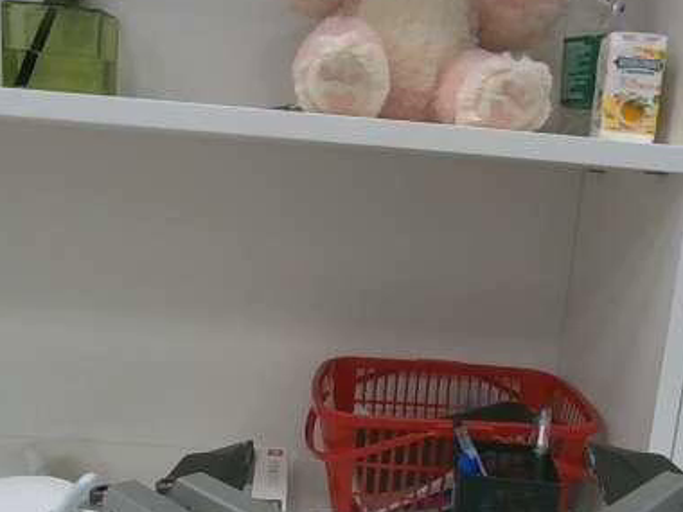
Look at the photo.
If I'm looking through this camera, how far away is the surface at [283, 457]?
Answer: I'd estimate 69.5 cm.
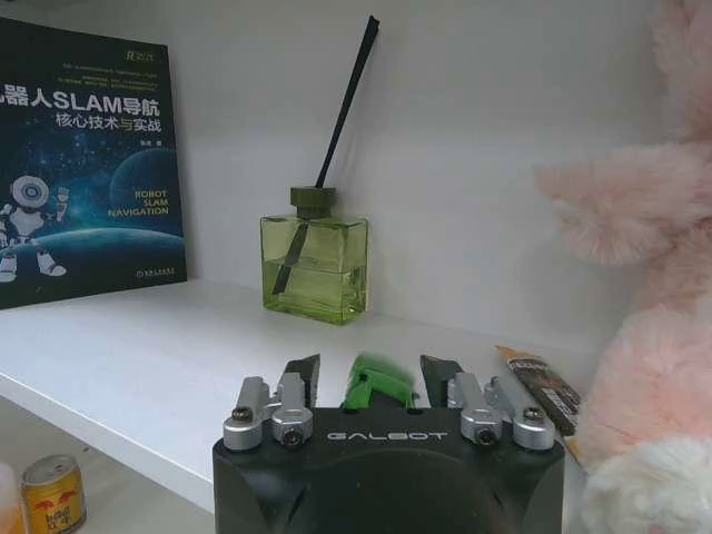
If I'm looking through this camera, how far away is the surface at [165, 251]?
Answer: I'd estimate 49.0 cm.
